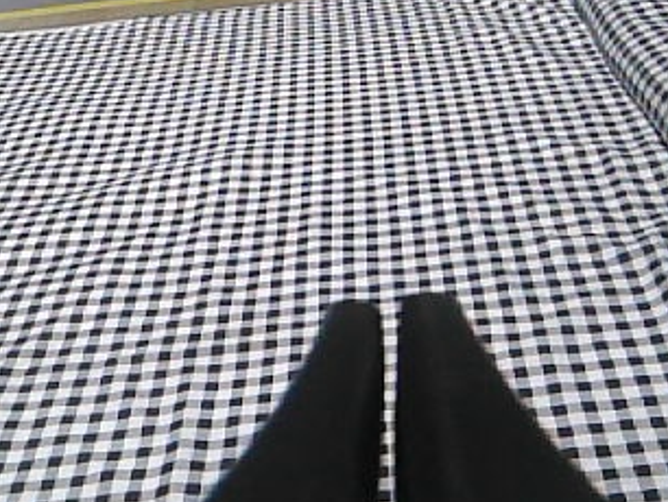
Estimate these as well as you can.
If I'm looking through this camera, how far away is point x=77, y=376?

846 millimeters.

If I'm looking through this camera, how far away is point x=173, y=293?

920 millimeters.

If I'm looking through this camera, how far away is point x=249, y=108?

1201 millimeters.

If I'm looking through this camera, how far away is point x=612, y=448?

705 millimeters.

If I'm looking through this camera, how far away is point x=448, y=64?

1224 millimeters.

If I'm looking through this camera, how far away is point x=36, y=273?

980 millimeters.

